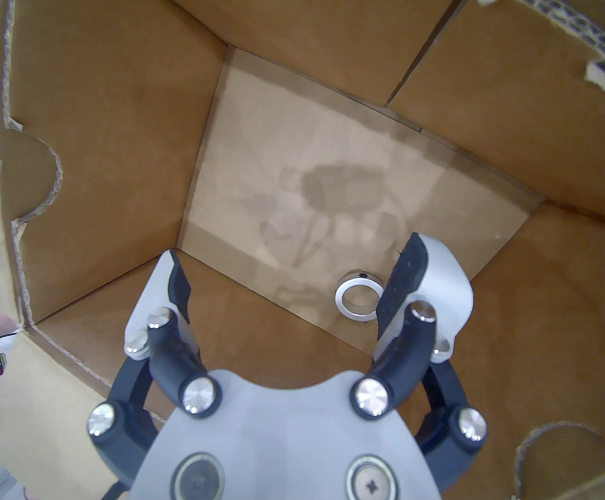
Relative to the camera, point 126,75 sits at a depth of 0.126 metres.
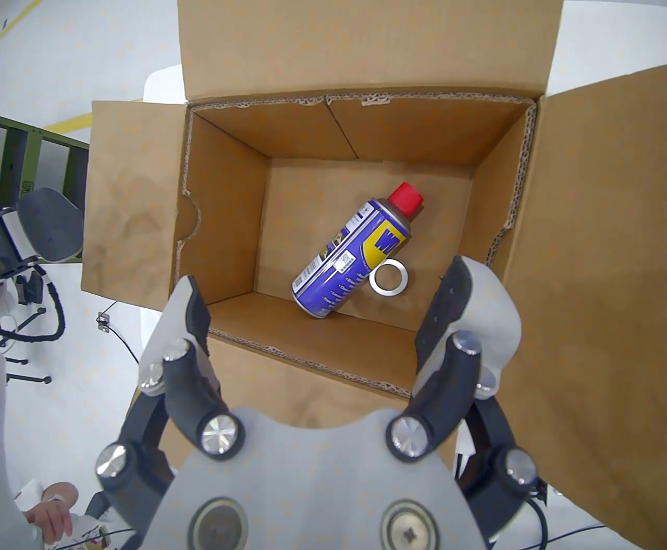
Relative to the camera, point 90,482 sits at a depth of 1.614 metres.
